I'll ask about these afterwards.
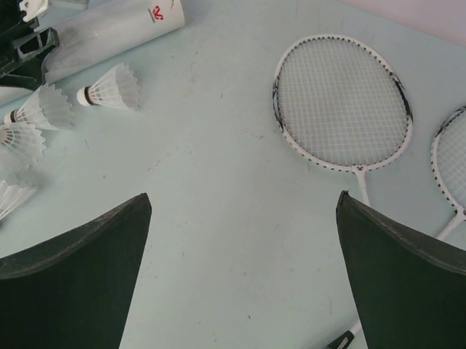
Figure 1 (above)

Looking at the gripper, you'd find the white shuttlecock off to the left in this shot.
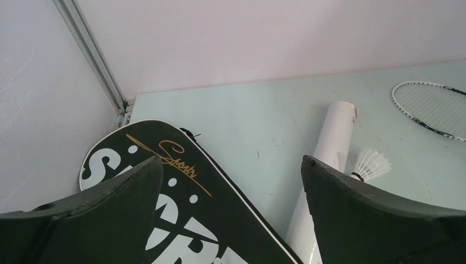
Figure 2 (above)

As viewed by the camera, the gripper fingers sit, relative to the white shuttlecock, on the left.
